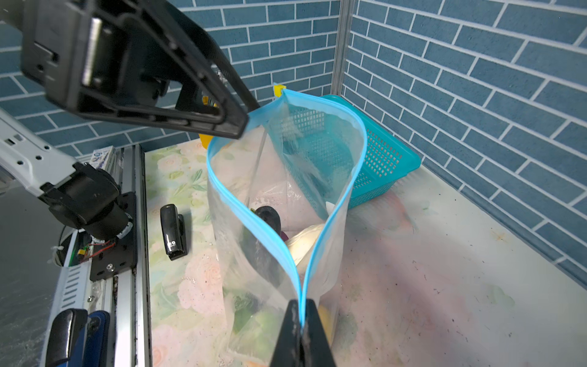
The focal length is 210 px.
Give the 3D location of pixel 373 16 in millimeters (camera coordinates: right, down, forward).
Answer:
(225, -495, 622)

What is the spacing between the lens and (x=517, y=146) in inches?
16.84

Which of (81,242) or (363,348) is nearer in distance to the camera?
(363,348)

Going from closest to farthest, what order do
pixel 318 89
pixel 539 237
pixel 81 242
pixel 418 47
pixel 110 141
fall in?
pixel 81 242 → pixel 539 237 → pixel 418 47 → pixel 110 141 → pixel 318 89

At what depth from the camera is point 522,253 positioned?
0.428m

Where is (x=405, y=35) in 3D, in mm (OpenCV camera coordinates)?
(288, -395, 556)

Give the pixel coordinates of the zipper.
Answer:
(254, 220)

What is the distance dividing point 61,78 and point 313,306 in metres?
0.149

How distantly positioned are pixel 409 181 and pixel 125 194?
0.721m

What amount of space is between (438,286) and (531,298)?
6.45 inches

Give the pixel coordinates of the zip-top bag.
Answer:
(232, 206)

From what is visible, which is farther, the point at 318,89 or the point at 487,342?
the point at 318,89

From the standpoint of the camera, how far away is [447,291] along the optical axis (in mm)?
378

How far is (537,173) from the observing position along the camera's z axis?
1.360 ft

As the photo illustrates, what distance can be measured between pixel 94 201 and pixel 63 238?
0.609ft

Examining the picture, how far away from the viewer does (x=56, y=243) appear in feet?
1.375

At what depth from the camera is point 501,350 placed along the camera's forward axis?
0.321 meters

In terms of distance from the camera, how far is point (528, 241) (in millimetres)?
464

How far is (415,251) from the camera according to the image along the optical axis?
0.426 meters
